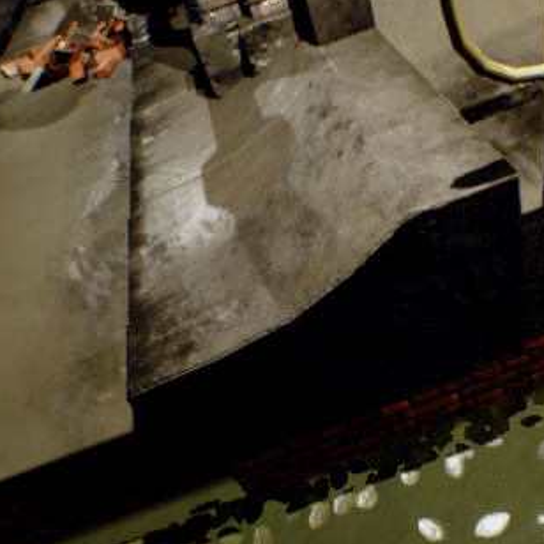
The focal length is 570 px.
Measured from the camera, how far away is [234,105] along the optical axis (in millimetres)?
3804

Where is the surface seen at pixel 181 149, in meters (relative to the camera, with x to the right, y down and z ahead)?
(-0.53, -0.74, 3.75)

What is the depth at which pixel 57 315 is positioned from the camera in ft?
10.8

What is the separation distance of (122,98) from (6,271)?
215 centimetres

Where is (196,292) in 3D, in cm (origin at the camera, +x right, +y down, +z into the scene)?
(-32, 10, 262)

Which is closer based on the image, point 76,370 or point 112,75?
point 76,370

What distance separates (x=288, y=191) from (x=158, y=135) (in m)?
1.62

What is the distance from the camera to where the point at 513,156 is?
250 cm

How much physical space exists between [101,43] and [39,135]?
1705mm

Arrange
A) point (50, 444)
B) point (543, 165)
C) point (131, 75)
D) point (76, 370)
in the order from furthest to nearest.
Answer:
point (131, 75)
point (76, 370)
point (50, 444)
point (543, 165)

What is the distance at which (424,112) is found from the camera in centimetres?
247

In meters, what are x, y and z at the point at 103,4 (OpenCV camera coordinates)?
(-1.85, -3.01, 7.19)

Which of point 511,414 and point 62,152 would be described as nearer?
point 511,414

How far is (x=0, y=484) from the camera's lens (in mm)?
2811

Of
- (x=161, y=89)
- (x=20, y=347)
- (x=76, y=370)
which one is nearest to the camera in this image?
(x=76, y=370)

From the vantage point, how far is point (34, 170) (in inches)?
181

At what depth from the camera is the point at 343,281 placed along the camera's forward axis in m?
2.11

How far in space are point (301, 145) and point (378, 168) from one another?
2.35 feet

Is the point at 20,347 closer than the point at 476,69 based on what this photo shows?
No

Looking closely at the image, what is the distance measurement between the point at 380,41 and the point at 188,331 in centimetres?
191

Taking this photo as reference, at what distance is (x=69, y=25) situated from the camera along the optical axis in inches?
279

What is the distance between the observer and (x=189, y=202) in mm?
3229

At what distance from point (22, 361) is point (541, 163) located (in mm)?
2772
